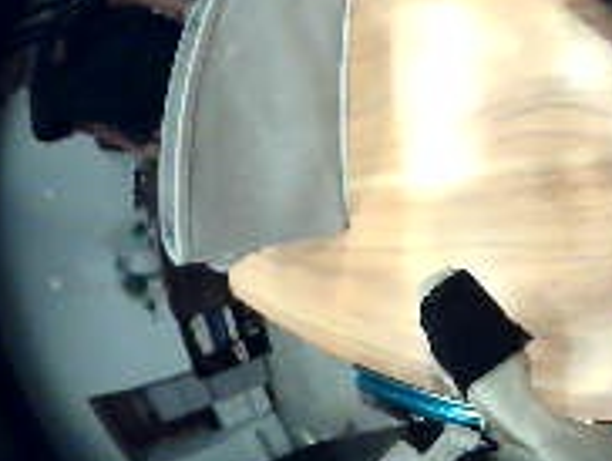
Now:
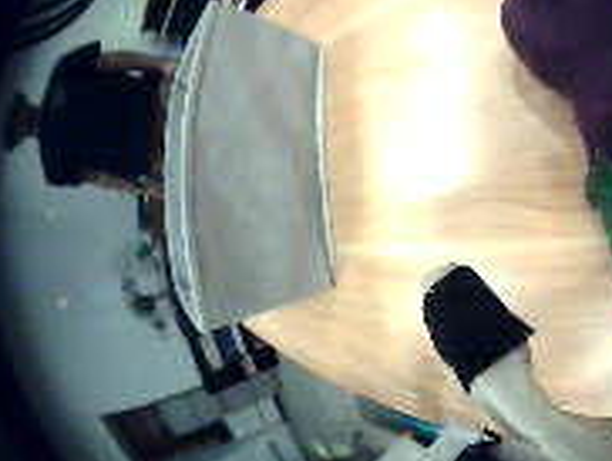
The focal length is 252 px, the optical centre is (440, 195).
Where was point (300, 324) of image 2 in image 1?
[304, 282]
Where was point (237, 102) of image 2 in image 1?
[261, 12]
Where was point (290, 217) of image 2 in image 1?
[304, 138]
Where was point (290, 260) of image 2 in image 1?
[299, 187]
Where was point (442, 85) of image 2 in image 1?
[484, 4]
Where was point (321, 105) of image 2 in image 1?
[344, 36]
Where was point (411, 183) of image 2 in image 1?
[448, 98]
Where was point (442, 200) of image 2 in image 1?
[484, 112]
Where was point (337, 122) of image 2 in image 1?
[363, 50]
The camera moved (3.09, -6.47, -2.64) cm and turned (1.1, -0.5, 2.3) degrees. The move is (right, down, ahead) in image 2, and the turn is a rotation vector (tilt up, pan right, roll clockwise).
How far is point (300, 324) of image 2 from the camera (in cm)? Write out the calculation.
Match in image 1: (304, 282)
Lens distortion: too large to triangulate
Estimated depth ~ 33.3 cm
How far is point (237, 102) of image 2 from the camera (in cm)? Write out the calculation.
Match in image 1: (261, 12)
Lens distortion: too large to triangulate
Estimated depth ~ 19.2 cm
